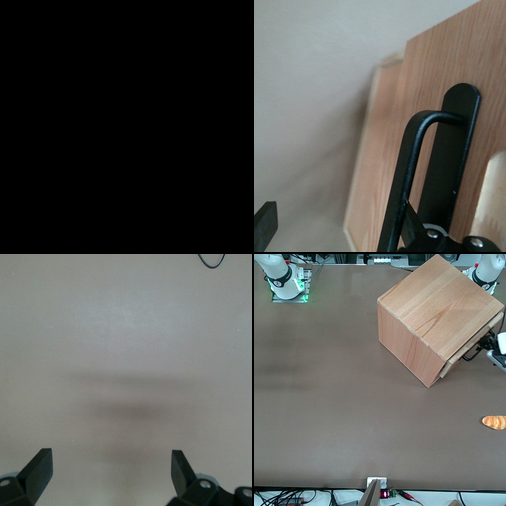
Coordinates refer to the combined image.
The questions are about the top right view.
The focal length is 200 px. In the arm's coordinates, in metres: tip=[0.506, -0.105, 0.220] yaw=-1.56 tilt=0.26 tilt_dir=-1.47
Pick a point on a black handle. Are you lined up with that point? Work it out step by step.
Black handle: at (412, 173)
Going straight down, the gripper lands at: (313, 142)
Error right in the picture ~ 0.039 m
Error up in the picture ~ 0.031 m (as if seen from straight overhead; perspective puts the point's pixel below the landing spot)
Picture right, in the arm's axes = (cos(yaw), sin(yaw)) = (cos(-1.56), sin(-1.56)) = (0.011, -1.000)
Picture up, in the arm's axes = (-sin(yaw), cos(yaw)) = (1.000, 0.011)
Move = error right * picture right + error up * picture up = 0.039 * (0.011, -1.000) + 0.031 * (1.000, 0.011) = (0.031, -0.039) m
Target = tip + move = (0.506, -0.105) + (0.031, -0.039) = (0.537, -0.144) m
Length of the move = sqrt(0.031**2 + (-0.039)**2) = 0.050 m
Lined up (within 0.02 m)? 0.050 >= 0.02, so no
